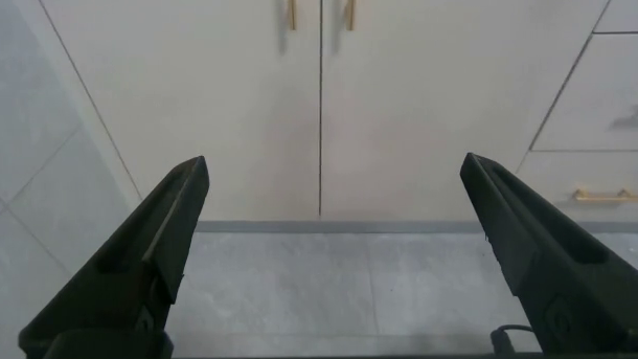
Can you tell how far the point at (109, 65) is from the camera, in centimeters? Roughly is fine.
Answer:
About 51 cm.
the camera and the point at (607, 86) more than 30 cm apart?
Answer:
yes
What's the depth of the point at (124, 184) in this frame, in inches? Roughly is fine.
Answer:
The camera is 27 in from the point at (124, 184).
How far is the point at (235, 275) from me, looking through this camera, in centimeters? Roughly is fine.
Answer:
Looks like 79 cm.
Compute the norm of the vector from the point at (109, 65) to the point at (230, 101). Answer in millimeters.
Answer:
I'd say 185 mm.
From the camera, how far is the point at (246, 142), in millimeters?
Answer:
Its depth is about 620 mm.
